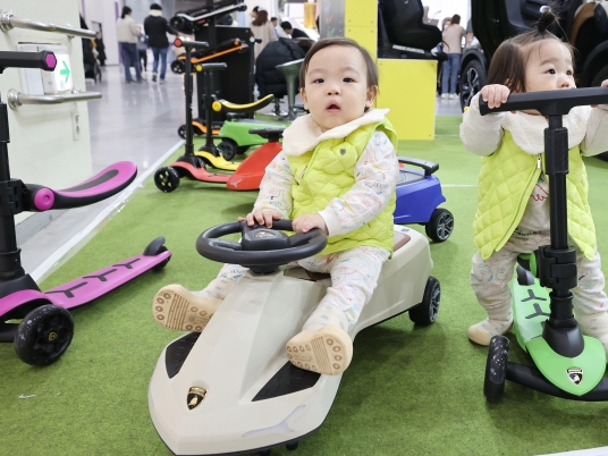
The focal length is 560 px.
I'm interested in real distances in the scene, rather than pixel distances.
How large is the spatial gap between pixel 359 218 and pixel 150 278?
3.75 feet

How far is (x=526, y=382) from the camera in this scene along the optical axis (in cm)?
140

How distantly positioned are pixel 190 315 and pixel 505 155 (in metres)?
0.98

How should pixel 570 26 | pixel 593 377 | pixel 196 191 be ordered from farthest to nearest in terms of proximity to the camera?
pixel 570 26 → pixel 196 191 → pixel 593 377

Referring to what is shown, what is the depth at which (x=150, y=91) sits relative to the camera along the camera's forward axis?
1180cm

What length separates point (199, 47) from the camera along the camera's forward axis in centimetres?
388

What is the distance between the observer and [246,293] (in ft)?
4.14

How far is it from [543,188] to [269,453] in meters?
1.03

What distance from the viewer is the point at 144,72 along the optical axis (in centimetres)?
1825

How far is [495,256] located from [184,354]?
0.96m

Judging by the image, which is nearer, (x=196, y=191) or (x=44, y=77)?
(x=44, y=77)

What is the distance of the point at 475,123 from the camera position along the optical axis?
4.96 feet

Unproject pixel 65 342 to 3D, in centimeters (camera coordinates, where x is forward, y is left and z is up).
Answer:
(168, 70, -34)

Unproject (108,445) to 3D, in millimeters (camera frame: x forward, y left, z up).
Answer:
(1295, 444, -494)

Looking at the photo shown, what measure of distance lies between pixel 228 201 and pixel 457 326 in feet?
6.50

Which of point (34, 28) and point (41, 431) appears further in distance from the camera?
point (34, 28)

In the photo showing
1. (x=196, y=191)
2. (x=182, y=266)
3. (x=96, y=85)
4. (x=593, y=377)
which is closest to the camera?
(x=593, y=377)

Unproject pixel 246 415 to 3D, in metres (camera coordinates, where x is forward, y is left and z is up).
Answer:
(1.11, 0.11, -0.37)

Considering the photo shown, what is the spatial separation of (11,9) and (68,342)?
5.47 feet

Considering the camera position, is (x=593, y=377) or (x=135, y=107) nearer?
(x=593, y=377)

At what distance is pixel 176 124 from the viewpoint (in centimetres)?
696

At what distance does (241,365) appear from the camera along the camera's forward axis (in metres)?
1.16

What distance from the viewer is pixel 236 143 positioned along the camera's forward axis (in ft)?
16.2
